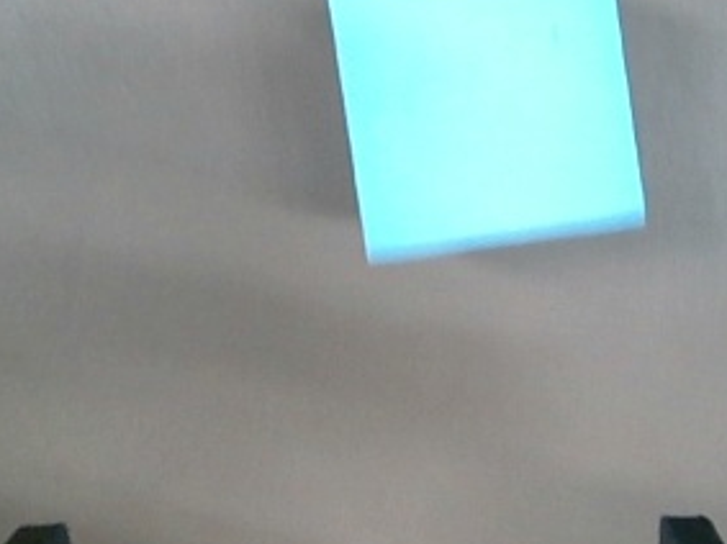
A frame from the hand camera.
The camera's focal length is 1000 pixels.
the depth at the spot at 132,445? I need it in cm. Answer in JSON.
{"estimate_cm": 28.9}
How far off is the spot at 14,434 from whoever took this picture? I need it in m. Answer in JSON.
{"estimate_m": 0.293}
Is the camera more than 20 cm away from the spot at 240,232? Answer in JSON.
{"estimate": true}
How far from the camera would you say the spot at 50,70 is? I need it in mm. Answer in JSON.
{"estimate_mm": 278}
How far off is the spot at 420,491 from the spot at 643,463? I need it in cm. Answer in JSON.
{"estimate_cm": 6.2}
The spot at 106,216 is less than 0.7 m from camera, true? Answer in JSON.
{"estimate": true}
